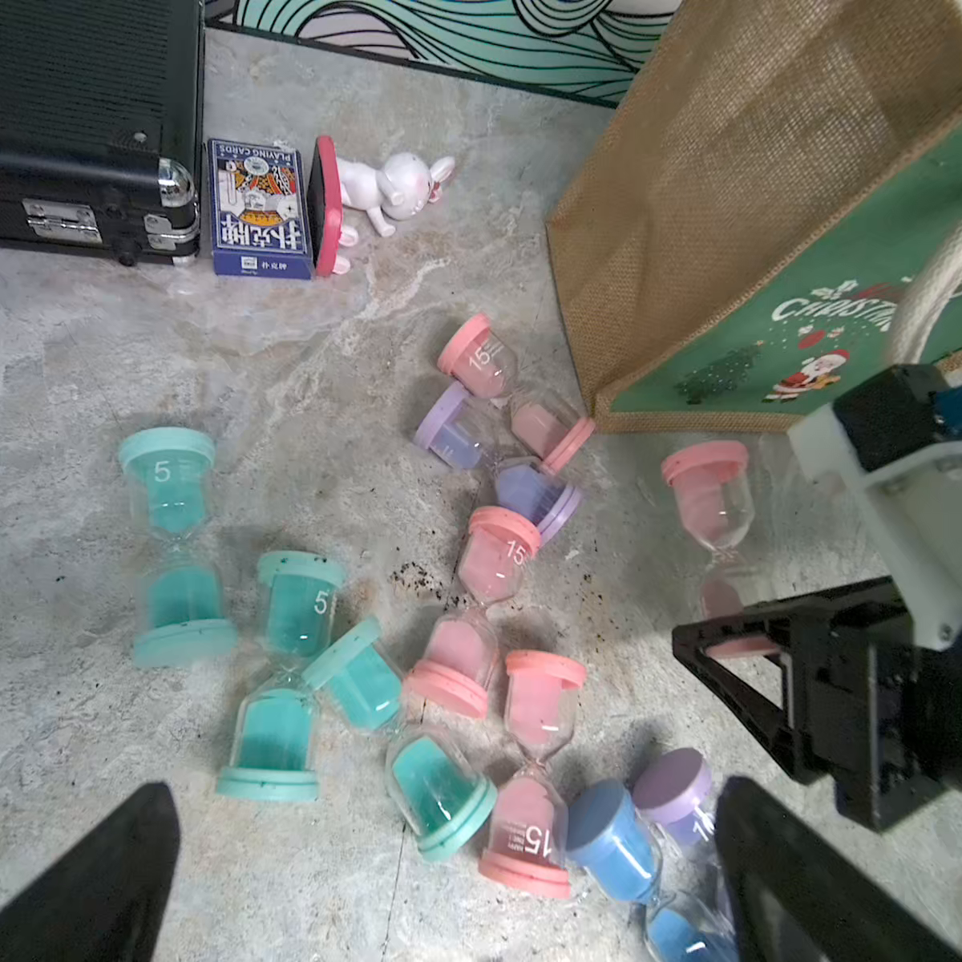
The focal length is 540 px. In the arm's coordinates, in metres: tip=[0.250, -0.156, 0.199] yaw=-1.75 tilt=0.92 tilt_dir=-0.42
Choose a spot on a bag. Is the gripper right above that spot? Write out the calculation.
Bag: at (816, 128)
Where the gripper would land: (326, 763)
Gap right in the picture ≈ 0.173 m
Gap up in the picture ≈ 0.242 m
Picture right, in the arm's axes = (cos(yaw), sin(yaw)) = (cos(-1.75), sin(-1.75)) = (-0.178, -0.984)
Picture up, in the arm's axes = (-sin(yaw), cos(yaw)) = (0.984, -0.178)
Move = gap right * picture right + gap up * picture up = 0.173 * (-0.178, -0.984) + 0.242 * (0.984, -0.178) = (0.207, -0.213) m
Target = tip + move = (0.250, -0.156) + (0.207, -0.213) = (0.457, -0.369) m
Length of the move = sqrt(0.207^2 + (-0.213)^2) = 0.297 m
Lined up (within 0.02 m)? 0.297 >= 0.02, so no
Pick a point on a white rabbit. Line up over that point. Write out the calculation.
White rabbit: at (388, 191)
Where the gripper would land: (326, 763)
Gap right in the picture ≈ 0.008 m
Gap up in the picture ≈ 0.325 m
Picture right, in the arm's axes = (cos(yaw), sin(yaw)) = (cos(-1.75), sin(-1.75)) = (-0.178, -0.984)
Picture up, in the arm's axes = (-sin(yaw), cos(yaw)) = (0.984, -0.178)
Move = gap right * picture right + gap up * picture up = 0.008 * (-0.178, -0.984) + 0.325 * (0.984, -0.178) = (0.318, -0.066) m
Target = tip + move = (0.250, -0.156) + (0.318, -0.066) = (0.568, -0.222) m
Length of the move = sqrt(0.318^2 + (-0.066)^2) = 0.325 m
Lined up before the move (within 0.02 m)? 0.325 >= 0.02, so no
